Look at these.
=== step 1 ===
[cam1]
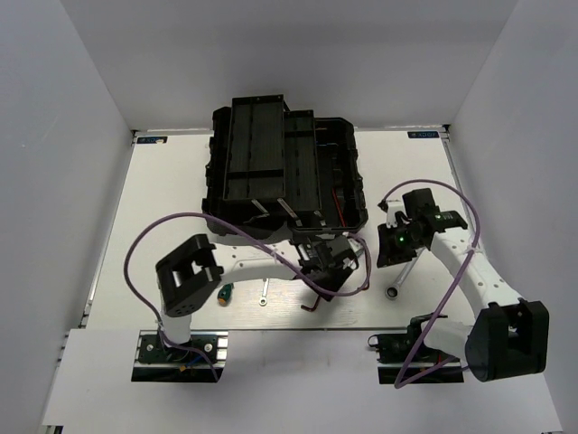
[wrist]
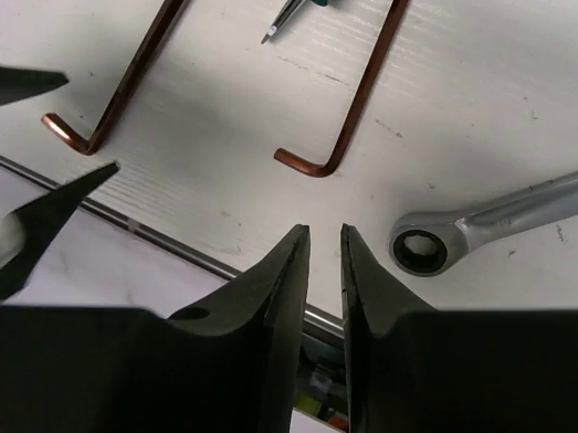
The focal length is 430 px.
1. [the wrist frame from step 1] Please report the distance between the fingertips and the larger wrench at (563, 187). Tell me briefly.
I'd put it at 117 mm.
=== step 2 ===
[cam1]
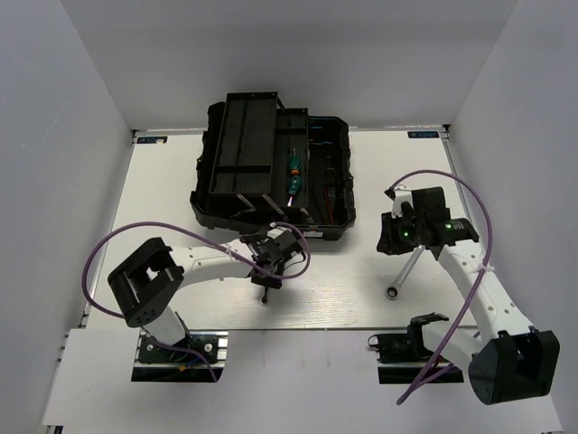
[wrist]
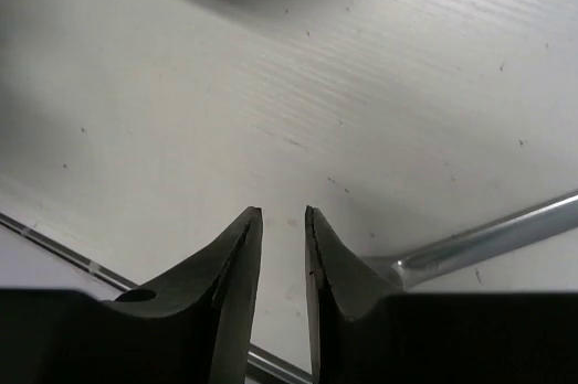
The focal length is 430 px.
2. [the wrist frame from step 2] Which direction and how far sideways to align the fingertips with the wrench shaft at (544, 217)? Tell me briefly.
138 mm to the right.
